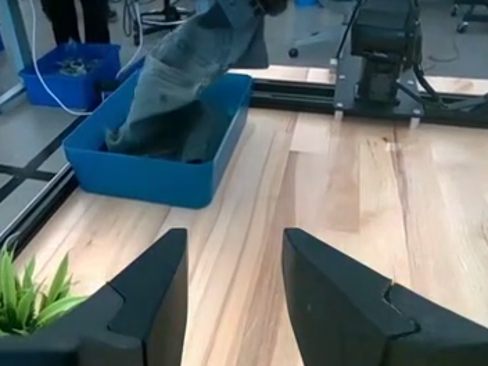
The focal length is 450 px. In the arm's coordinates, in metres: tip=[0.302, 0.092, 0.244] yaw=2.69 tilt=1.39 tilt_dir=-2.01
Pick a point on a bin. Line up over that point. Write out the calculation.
Bin: pixel (151, 169)
Where the gripper would land: below the picture
Gap right in the picture ~ -0.072 m
Gap up in the picture ~ 0.363 m
Picture right, in the arm's axes = (cos(yaw), sin(yaw)) = (cos(2.69), sin(2.69)) = (-0.900, 0.436)
Picture up, in the arm's axes = (-sin(yaw), cos(yaw)) = (-0.436, -0.900)
Move = gap right * picture right + gap up * picture up = -0.072 * (-0.900, 0.436) + 0.363 * (-0.436, -0.900) = (-0.093, -0.358) m
Goal = tip + move = (0.302, 0.092) + (-0.093, -0.358) = (0.209, -0.266) m
Length of the move = sqrt((-0.093)**2 + (-0.358)**2) = 0.370 m
Lined up before moving (within 0.02 m)? 0.370 >= 0.02, so no
